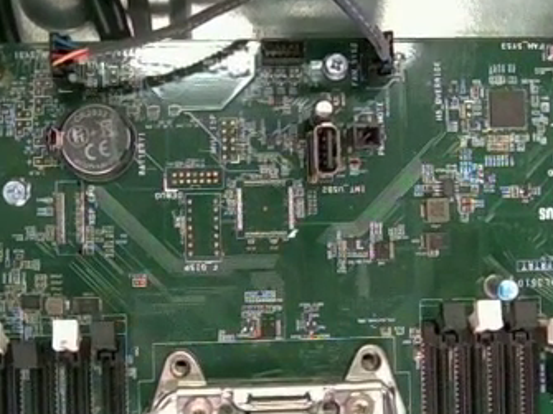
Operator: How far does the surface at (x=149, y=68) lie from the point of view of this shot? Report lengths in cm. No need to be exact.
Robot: about 19cm
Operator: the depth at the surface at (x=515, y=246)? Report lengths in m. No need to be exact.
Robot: about 0.20m
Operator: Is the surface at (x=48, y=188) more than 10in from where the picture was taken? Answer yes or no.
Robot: no
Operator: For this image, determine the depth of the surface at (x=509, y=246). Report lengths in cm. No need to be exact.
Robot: about 20cm
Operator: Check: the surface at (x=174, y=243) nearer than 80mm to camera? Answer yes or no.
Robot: no
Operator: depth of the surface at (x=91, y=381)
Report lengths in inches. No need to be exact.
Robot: about 7in
